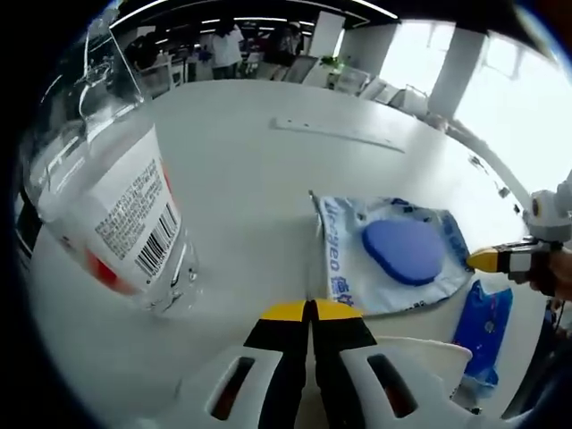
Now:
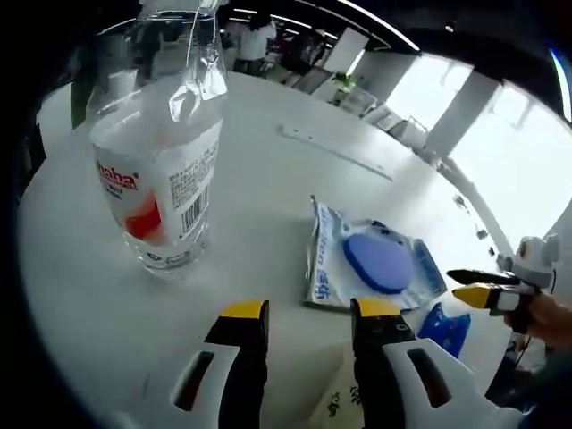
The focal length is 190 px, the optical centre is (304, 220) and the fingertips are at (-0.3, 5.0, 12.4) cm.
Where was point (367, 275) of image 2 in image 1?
[393, 269]
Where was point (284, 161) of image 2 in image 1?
[281, 156]
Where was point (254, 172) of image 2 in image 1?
[248, 176]
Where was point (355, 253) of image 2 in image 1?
[376, 245]
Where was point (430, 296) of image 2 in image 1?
[466, 276]
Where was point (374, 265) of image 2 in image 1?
[399, 255]
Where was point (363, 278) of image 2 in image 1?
[390, 273]
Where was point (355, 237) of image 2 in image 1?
[374, 224]
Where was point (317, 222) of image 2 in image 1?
[321, 222]
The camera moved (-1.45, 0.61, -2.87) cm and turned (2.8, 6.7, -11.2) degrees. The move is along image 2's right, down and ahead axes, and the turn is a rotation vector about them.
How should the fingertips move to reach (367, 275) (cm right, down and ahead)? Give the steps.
Match in image 1: (393, 269)
Lens distortion: too large to triangulate
Estimated depth ≈ 18.0 cm
Right of the camera ≈ 6.4 cm
Down from the camera ≈ 5.6 cm
From the fingertips = (right, down, depth) − fingertips = (6.4, 5.6, 18.0) − (-0.3, 5.0, 12.4) = (6.7, 0.6, 5.6) cm
Between the fingers? no
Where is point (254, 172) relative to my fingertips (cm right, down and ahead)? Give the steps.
Match in image 1: (248, 176)
Lens distortion: small
Corrected for the turn = (248, 176) rotated by (-2.8, -6.7, 11.2) degrees = (233, 172)
Shift in x = 233 − 254 = -21 px
Pixels from centre = 233 − 304 = -71 px
Depth = (focal length × move right − pixels from centre × move ahead) ÷ shift = (190 × (-1.45) − (-71) × (-2.87)) ÷ (-21) = (-275.5 − 203.77) ÷ (-21) = -479.27 ÷ (-21) = 22.8 cm
Right of the camera ≈ -6.3 cm
Down from the camera ≈ -6.0 cm
From the fingertips = (right, down, depth) − fingertips = (-6.3, -6.0, 22.8) − (-0.3, 5.0, 12.4) = (-6.0, -11.0, 10.4) cm
Between the fingers? no
